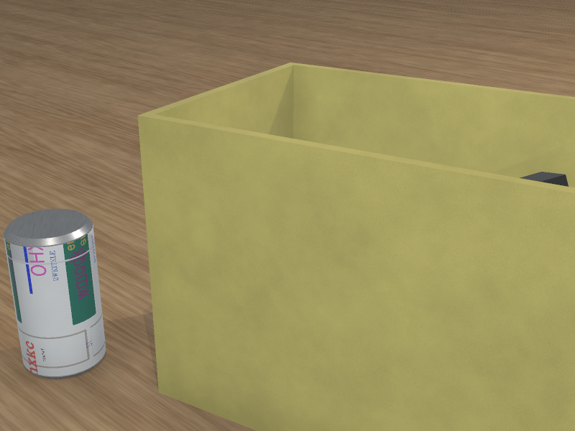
The can less wide than 200 mm?
[a] Yes
[b] No
a
How long is the can in actual size?
[a] 132 mm
[b] 461 mm
[c] 247 mm
a
Could you estimate how far the can is from the camera?
[a] 1138 mm
[b] 147 mm
[c] 575 mm
[d] 290 mm
c
